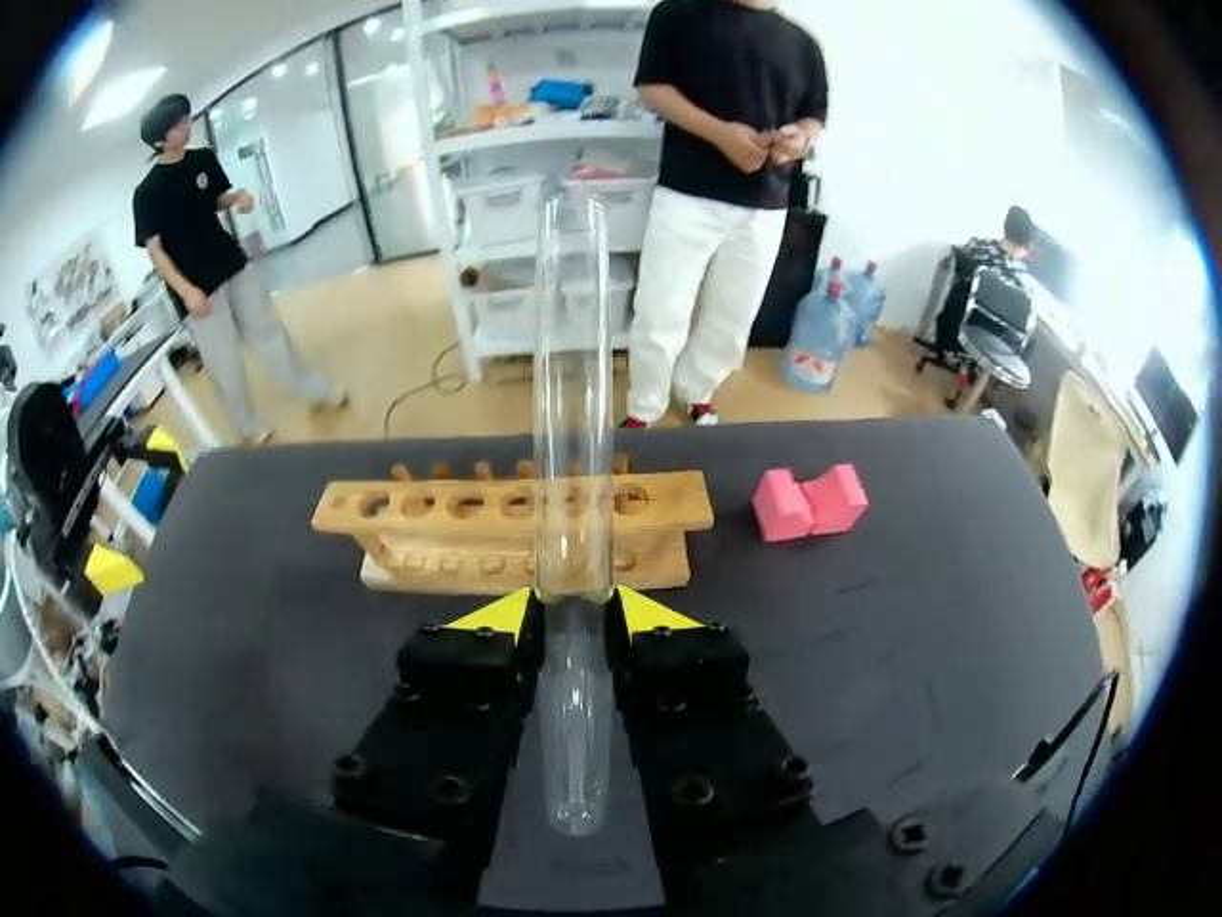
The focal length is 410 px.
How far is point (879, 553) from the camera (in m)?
0.267
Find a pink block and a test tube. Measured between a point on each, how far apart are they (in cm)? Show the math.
Pink block: at (783, 511), depth ≈ 26.4 cm
Test tube: at (575, 430), depth ≈ 11.0 cm
Offset across the image ≈ 15.3 cm
Depth offset = 26.4 - 11.0 = 15.4 cm
Distance = √(offset across the image² + depth offset²) = √(15.3² + 15.4²) = 21.7 cm
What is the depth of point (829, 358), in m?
1.407
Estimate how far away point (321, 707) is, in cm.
19.4
